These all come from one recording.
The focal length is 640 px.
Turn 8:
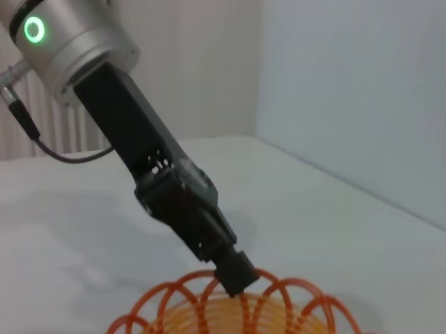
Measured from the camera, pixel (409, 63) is 57.2 cm away.
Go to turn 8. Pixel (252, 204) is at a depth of 60.4 cm.
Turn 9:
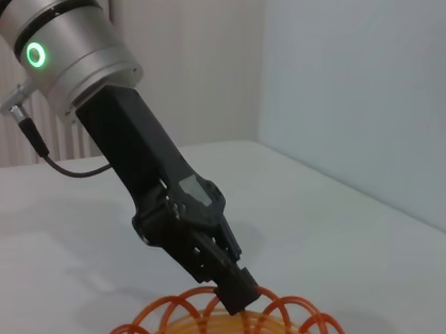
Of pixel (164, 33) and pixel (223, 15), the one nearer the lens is pixel (223, 15).
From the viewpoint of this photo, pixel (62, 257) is 50.5 cm away.
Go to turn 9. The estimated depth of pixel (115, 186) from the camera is 66.7 cm.
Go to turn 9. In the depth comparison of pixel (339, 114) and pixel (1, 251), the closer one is pixel (1, 251).
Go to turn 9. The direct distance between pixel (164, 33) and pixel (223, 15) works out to 26.4 cm.
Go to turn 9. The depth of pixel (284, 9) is 74.1 cm.
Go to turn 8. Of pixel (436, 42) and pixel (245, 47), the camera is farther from pixel (245, 47).
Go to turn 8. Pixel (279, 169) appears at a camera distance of 70.6 cm.
